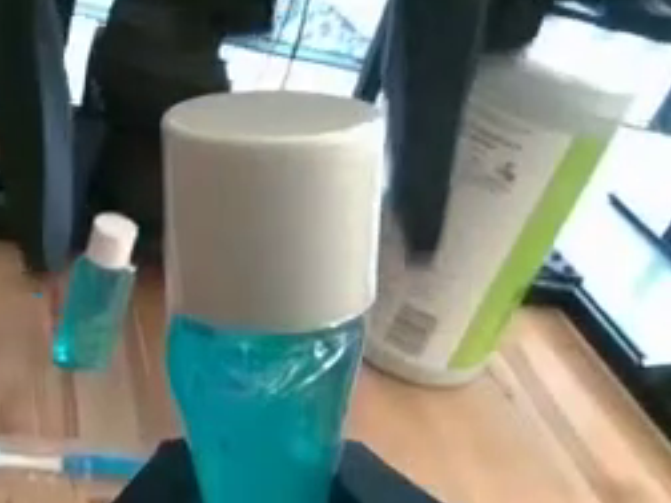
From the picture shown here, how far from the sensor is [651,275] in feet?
10.188

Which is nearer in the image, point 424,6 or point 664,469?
point 424,6

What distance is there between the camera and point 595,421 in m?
0.610

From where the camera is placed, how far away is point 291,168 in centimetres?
8.2

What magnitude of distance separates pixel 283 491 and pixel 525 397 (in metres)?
0.536

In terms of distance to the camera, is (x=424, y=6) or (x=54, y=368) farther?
(x=54, y=368)

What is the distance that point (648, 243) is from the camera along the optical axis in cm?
335.7

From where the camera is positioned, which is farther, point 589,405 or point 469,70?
point 589,405

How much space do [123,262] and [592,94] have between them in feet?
0.853

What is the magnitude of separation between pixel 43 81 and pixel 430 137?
0.058m

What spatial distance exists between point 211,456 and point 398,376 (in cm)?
48.6

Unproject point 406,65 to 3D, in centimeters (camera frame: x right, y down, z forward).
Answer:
(1.0, -2.7, 13.3)

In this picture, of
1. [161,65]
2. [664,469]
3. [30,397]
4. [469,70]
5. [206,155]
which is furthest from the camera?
[664,469]

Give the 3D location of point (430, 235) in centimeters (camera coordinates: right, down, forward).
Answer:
(1.3, -0.2, 12.7)

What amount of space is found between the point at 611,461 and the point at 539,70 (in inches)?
10.06

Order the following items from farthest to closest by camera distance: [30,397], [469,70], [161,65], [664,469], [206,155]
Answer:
[664,469] → [161,65] → [30,397] → [469,70] → [206,155]

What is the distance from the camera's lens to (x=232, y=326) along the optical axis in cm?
8.7

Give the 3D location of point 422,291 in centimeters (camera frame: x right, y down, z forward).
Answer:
(5.0, 2.5, 54.2)

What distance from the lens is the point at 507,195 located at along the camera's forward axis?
0.507 meters

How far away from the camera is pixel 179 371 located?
91mm

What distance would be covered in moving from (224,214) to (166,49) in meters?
0.450

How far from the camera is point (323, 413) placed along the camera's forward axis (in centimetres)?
9.2

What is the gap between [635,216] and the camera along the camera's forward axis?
11.485ft
